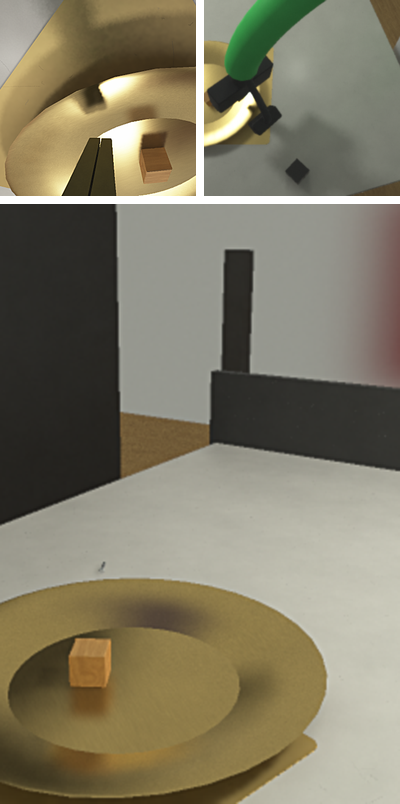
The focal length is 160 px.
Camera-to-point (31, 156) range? About 14.1 cm.
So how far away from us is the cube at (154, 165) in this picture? Roughly 14.3 cm from the viewpoint.
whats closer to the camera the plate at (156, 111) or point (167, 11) Point (167, 11).
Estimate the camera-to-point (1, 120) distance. 13.8 cm from the camera.
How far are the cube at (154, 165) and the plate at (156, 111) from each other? It comes to 5.4 cm.
